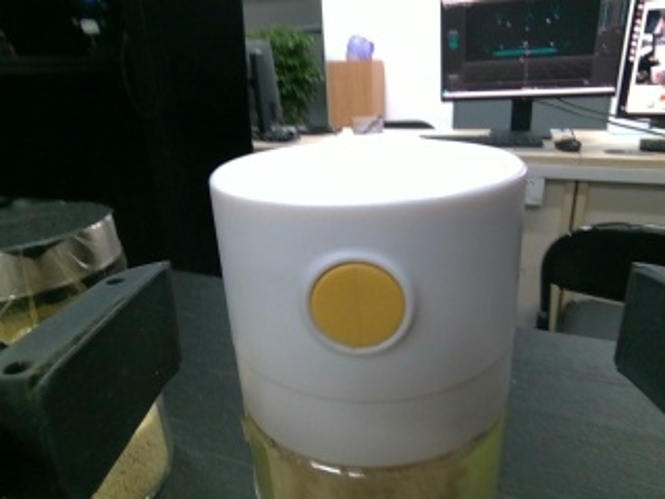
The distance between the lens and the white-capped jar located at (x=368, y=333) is 6.7 cm.
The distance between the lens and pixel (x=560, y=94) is 152.1 cm.
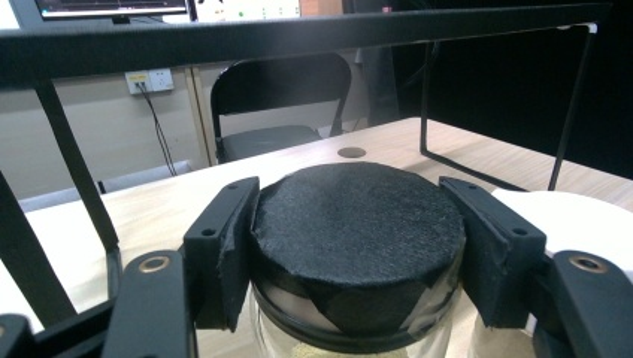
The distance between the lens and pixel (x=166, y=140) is 144.3 cm.
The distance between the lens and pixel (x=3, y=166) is 117.3 cm.
